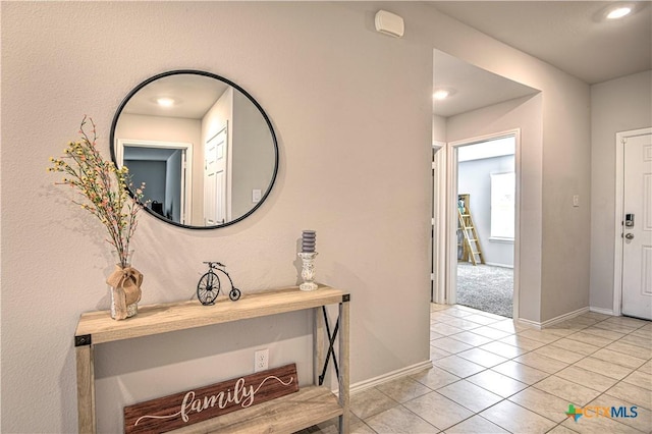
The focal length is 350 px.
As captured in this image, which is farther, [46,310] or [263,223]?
[263,223]

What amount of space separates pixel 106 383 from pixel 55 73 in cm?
133

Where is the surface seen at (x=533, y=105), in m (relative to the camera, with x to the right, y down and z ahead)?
(2.13, -1.15, 3.59)

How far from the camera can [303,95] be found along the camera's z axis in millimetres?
2053

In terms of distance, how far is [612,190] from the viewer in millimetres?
3992

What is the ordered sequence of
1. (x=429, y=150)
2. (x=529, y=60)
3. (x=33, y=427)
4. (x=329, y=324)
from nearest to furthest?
1. (x=33, y=427)
2. (x=329, y=324)
3. (x=429, y=150)
4. (x=529, y=60)

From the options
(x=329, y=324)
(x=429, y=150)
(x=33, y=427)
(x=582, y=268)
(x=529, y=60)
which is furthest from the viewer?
(x=582, y=268)

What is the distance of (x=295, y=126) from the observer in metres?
2.03

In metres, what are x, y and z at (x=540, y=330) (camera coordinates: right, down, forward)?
(2.17, 1.15, 3.53)

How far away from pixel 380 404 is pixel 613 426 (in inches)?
50.3

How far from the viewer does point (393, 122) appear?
8.00 feet

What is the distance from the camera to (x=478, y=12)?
8.79ft

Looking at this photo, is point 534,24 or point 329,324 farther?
point 534,24

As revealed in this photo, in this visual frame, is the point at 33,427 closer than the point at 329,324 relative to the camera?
Yes

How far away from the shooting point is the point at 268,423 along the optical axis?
1.63 metres

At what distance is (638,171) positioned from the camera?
381cm

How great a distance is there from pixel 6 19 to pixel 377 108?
1.88 m

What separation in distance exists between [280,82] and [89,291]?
4.62ft

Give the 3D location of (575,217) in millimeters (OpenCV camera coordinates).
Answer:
(2824, 6, 3953)

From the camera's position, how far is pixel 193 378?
5.67ft

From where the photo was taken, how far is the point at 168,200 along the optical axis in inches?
66.5

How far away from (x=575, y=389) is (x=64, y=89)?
3332 mm

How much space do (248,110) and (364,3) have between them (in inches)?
44.5
